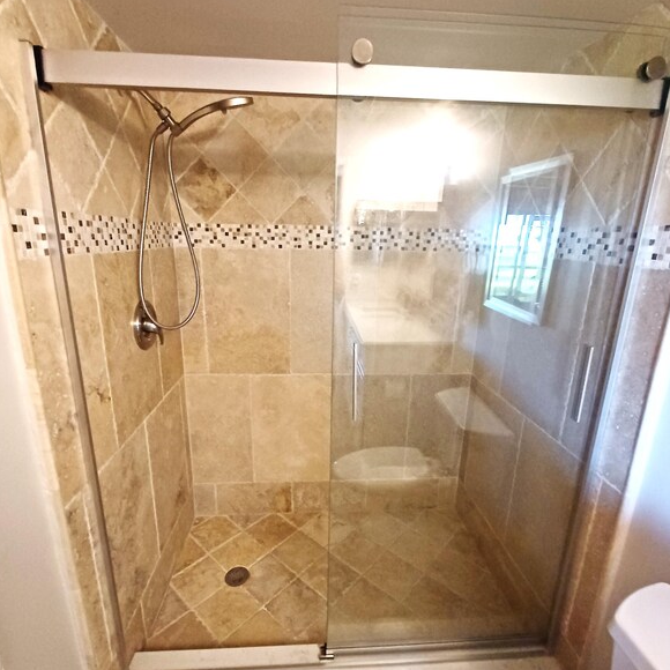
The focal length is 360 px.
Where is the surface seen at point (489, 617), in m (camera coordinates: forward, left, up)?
(1.32, -0.56, -1.03)

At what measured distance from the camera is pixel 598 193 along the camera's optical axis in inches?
45.0

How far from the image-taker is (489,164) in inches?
58.8

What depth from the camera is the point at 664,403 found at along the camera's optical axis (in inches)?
36.1

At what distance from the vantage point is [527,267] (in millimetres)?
1423

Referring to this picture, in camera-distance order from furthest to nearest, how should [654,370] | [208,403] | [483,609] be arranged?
[208,403], [483,609], [654,370]

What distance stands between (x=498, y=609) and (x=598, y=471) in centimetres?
70

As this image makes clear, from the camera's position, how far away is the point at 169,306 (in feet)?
4.91

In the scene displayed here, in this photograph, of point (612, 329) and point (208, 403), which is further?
point (208, 403)

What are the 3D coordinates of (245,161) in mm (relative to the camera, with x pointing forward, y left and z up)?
(1517, 374, 721)

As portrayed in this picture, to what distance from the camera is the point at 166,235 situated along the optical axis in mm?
1494

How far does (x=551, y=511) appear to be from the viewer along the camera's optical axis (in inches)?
49.9

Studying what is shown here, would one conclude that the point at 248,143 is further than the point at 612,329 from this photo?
Yes

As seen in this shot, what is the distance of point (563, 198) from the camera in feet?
4.14

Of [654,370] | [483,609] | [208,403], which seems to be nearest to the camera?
[654,370]

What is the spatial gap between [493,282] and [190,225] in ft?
4.35

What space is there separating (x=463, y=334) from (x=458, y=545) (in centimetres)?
95

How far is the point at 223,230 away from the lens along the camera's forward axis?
61.2 inches

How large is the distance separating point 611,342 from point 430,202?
0.86 metres

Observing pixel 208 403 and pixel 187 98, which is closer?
pixel 187 98

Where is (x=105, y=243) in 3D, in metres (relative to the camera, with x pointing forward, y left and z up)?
(1.03, 0.65, 0.26)

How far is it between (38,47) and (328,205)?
1.01 metres

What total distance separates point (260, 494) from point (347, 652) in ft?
2.73
